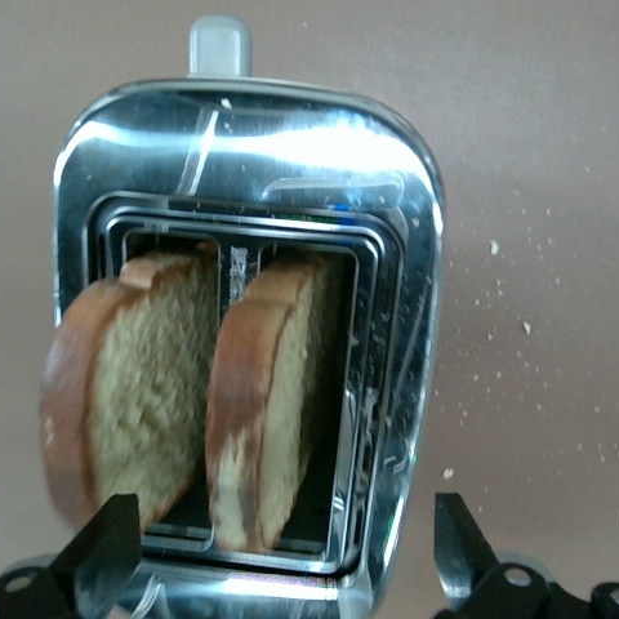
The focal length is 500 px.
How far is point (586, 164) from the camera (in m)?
0.336
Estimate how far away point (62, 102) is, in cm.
35.0
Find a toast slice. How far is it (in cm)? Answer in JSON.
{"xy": [274, 361], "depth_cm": 15.2}
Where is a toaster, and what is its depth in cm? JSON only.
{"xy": [243, 164], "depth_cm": 17.4}
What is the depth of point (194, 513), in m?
0.221
